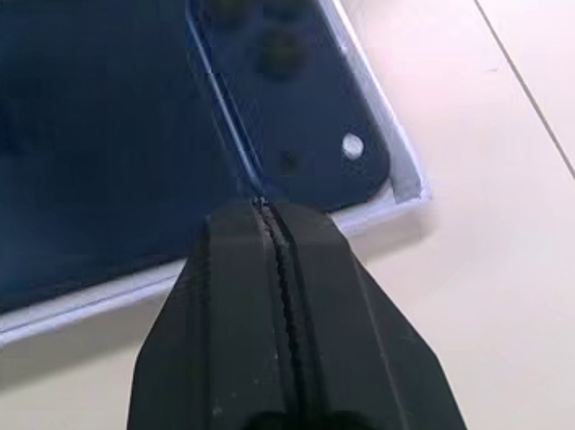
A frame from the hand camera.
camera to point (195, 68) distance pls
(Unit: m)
0.180 m
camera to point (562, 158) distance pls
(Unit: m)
0.247 m
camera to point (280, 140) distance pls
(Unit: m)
0.185 m
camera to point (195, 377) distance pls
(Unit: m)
0.061 m
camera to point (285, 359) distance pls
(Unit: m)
0.065 m
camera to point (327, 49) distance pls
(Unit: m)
0.205 m
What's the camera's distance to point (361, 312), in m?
0.071 m
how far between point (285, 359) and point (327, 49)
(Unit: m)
0.156 m
